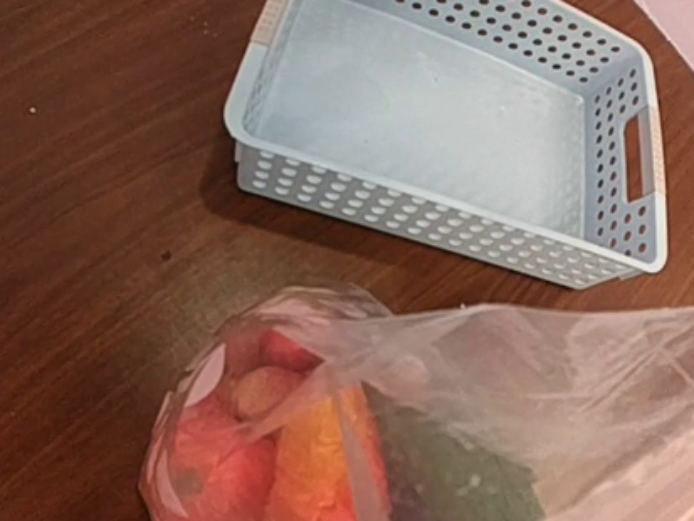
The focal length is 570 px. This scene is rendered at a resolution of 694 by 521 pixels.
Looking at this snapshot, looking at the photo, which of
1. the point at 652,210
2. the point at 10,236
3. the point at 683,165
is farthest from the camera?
the point at 683,165

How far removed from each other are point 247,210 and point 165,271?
0.218 feet

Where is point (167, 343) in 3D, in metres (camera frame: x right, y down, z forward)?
(-0.108, 0.049, 0.325)

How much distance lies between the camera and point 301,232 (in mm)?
367

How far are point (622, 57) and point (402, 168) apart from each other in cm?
21.7

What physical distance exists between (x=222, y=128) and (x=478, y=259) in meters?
0.201

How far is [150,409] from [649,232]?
342mm

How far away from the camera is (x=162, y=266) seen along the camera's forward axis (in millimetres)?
338

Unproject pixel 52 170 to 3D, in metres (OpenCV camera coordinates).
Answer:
(-0.194, -0.059, 0.336)

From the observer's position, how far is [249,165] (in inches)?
12.52

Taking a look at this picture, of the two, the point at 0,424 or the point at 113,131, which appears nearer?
the point at 0,424

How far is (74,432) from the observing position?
11.57 inches

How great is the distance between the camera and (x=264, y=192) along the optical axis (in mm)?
355

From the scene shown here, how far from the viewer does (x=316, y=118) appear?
393 millimetres

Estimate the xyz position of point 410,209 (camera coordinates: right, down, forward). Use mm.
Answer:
(37, -30, 330)

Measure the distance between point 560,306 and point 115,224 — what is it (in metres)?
0.318

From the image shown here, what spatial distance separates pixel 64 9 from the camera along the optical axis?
0.372 meters

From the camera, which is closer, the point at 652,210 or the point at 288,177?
the point at 288,177

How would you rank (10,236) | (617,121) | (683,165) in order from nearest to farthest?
(10,236), (617,121), (683,165)

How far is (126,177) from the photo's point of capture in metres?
0.348

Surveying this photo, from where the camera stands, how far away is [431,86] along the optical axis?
1.401ft

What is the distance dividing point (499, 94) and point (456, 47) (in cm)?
5.5

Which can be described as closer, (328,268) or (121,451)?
(121,451)
